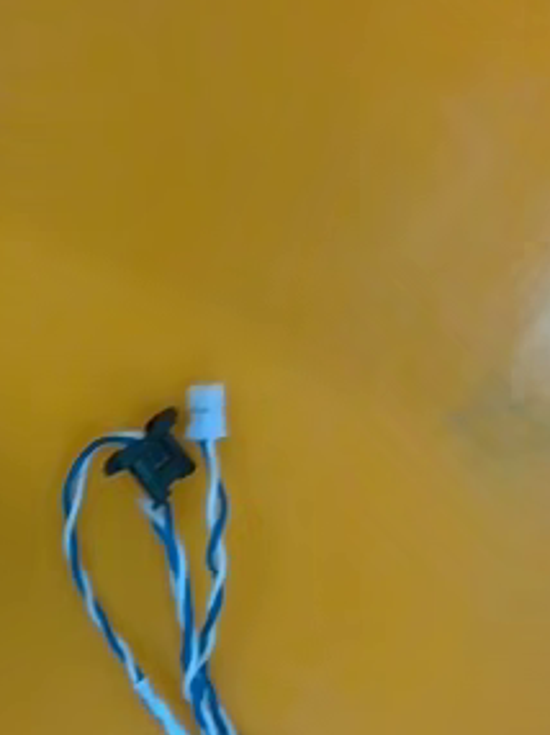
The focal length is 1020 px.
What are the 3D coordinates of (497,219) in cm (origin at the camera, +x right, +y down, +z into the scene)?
(3.3, -2.2, 16.1)

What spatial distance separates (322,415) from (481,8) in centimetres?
6.5

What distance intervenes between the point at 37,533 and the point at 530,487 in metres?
0.080

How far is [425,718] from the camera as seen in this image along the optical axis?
176mm

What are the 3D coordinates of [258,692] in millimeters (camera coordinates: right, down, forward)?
(-3, 56, 173)

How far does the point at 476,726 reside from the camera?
176 mm

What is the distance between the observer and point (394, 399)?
0.165m

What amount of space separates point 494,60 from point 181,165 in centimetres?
4.9

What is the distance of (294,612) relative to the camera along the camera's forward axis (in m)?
0.170

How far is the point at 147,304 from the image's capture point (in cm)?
15.9

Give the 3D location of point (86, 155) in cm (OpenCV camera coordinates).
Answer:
(-2.9, -3.2, 15.4)

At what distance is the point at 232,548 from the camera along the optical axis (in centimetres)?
16.7

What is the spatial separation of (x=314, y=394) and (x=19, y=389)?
0.047m

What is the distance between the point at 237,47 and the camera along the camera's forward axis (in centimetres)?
15.3

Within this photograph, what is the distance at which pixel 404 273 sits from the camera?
0.161 meters

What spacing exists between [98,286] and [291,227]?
0.031 m

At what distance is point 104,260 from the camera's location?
157 millimetres

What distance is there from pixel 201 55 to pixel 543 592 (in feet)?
0.334
